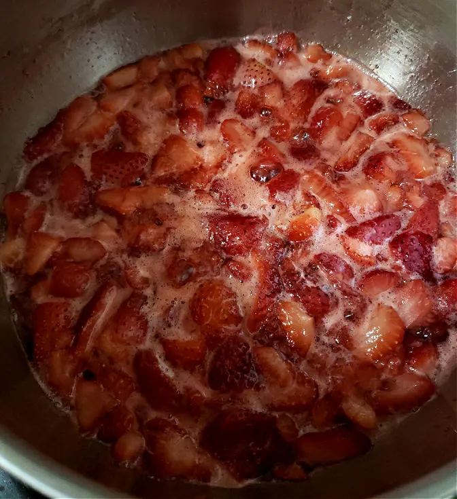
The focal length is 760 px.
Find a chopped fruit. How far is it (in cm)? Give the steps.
Position in the image: (331, 446)
Opposite edges: (297, 451), (369, 440)
Size in the image = √((369 − 297)² + (451 − 440)²) = 73 px
Real size ≈ 3.4 cm
Depth = focal length × real size ÷ size in the image = 760 × 3.4 ÷ 73 = 35.4 cm
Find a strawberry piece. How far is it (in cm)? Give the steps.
Position in the image: (241, 441)
Opposite edges: (209, 422), (271, 459)
Size in the image = √((271 − 209)² + (459 − 422)²) = 72 px
Real size ≈ 3.3 cm
Depth = focal length × real size ÷ size in the image = 760 × 3.3 ÷ 72 = 34.8 cm
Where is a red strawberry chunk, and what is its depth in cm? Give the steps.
Position in the image: (236, 232)
Opposite edges: (208, 232), (262, 232)
Size in the image = 262 − 208 = 54 px
Real size ≈ 2.8 cm
Depth = focal length × real size ÷ size in the image = 760 × 2.8 ÷ 54 = 39.4 cm
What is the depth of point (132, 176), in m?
0.40
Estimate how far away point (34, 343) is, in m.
0.37
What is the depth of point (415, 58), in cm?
42.3
